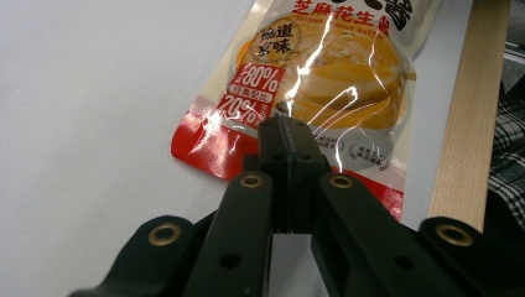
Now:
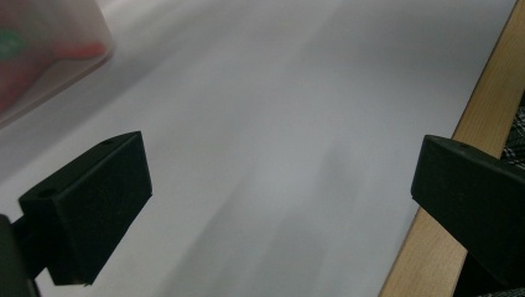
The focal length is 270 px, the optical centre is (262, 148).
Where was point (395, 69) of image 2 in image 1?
hidden
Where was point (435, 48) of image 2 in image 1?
hidden
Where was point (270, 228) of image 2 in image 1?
out of view
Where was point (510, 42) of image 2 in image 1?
[473, 37]
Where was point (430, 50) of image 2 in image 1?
hidden
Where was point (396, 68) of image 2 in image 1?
hidden
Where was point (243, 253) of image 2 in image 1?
out of view
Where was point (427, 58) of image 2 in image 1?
hidden
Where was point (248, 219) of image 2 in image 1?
out of view
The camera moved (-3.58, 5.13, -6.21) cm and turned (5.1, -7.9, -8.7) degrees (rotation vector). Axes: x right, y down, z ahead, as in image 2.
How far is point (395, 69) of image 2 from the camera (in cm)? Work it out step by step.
Match in image 1: hidden, so can't triangulate
Depth by eye ≈ 19.0 cm
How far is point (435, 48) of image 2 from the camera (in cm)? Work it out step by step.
Match in image 1: hidden, so can't triangulate
Depth by eye ≈ 20.2 cm
